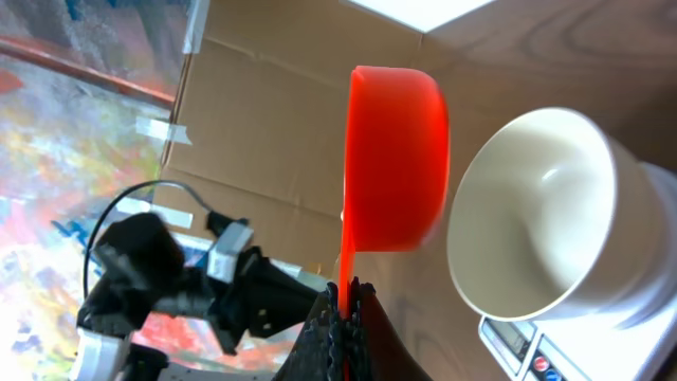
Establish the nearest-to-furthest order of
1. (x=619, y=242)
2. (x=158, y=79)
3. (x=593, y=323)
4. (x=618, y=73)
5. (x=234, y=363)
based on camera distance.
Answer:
1. (x=619, y=242)
2. (x=593, y=323)
3. (x=618, y=73)
4. (x=158, y=79)
5. (x=234, y=363)

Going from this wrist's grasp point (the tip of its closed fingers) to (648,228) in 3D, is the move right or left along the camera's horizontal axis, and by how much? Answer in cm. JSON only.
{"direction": "right", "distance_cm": 18.8}

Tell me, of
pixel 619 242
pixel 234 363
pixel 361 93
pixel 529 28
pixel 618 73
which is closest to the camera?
pixel 361 93

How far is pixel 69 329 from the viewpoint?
1146 millimetres

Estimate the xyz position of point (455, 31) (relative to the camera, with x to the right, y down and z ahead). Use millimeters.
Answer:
(265, -348, 754)

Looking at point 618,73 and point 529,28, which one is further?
point 529,28

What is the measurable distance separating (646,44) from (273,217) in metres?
0.940

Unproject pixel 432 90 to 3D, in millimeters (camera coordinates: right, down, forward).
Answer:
(25, -26, 90)

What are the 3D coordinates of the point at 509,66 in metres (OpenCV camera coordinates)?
(0.262, -0.185, 0.513)

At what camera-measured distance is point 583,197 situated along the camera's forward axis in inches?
11.23

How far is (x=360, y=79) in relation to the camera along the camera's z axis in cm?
8.8

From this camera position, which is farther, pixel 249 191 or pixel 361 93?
pixel 249 191

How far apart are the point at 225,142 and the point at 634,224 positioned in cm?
96.8

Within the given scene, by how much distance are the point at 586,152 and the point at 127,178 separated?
1118 mm

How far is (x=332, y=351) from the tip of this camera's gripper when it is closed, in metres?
0.029

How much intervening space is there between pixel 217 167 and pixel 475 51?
0.757 m

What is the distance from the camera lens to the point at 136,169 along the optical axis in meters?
1.020

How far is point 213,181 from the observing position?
3.423 ft

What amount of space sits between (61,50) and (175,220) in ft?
1.809

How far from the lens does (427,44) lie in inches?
35.80

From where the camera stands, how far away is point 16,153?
3.201 ft

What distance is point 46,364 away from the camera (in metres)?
1.168

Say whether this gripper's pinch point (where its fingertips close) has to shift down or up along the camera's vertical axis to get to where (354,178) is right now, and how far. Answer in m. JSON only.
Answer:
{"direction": "up", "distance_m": 0.037}

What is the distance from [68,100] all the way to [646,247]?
1231mm

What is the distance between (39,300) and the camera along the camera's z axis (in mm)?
1102

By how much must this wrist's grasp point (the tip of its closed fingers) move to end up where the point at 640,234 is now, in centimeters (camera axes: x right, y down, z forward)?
(18.0, -0.8, 10.5)

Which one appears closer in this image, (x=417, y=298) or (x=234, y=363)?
(x=417, y=298)
